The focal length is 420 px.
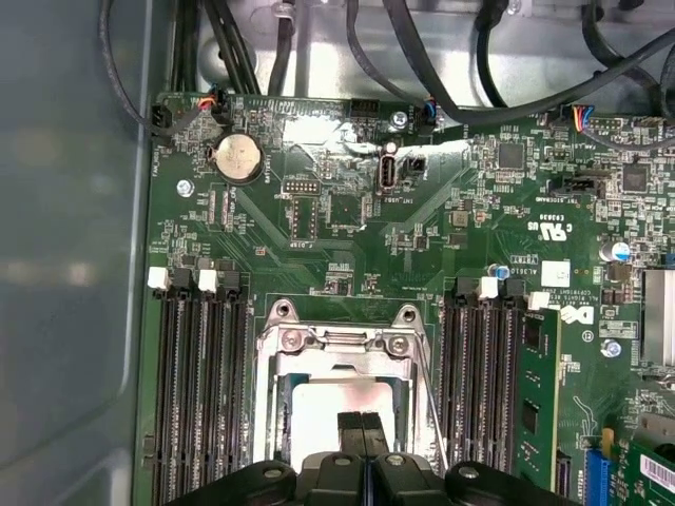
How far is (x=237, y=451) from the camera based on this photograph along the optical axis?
0.182 m

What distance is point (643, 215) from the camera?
0.190 meters

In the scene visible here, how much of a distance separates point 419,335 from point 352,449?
0.074m

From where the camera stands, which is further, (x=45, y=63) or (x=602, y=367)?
(x=602, y=367)

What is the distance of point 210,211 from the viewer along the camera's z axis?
0.187 metres

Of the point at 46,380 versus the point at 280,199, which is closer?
the point at 46,380

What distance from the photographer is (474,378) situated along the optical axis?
0.183 meters

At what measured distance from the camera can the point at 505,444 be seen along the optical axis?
0.183 meters

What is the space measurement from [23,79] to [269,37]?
123 mm

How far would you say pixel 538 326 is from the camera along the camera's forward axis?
168mm

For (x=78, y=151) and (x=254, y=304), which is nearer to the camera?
(x=78, y=151)

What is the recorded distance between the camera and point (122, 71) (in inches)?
6.50

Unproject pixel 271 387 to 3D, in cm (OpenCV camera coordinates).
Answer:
(-2.8, 5.7, 18.3)

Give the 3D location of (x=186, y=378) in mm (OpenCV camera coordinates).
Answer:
(-65, 53, 181)

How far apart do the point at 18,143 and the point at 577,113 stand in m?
0.199

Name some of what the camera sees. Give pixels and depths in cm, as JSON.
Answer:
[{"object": "cpu", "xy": [313, 416], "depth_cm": 17.6}]

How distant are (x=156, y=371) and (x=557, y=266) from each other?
0.605ft

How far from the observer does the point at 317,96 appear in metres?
0.203
